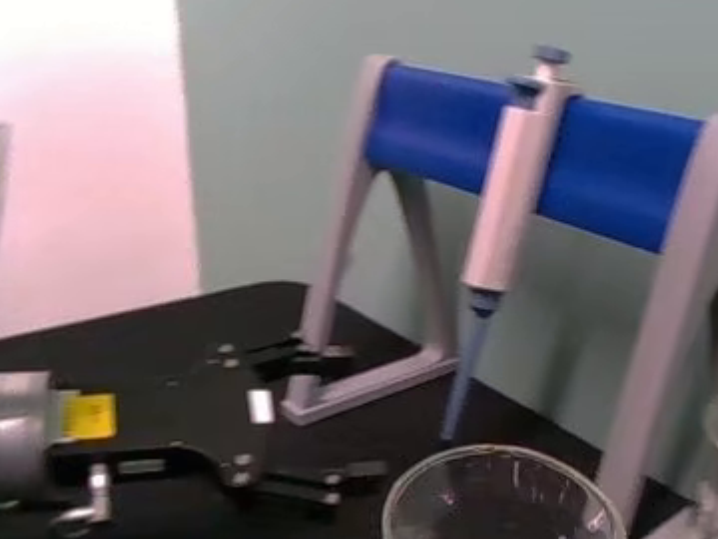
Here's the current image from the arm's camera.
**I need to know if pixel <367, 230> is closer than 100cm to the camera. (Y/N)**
Y.

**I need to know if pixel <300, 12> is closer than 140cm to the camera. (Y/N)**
Y.

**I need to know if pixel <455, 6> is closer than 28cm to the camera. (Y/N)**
N.

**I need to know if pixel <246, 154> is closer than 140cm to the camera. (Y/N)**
Y.

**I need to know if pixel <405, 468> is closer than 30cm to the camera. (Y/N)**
N.

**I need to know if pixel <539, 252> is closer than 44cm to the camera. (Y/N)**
N.

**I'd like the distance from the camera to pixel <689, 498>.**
Close to 51.6cm.

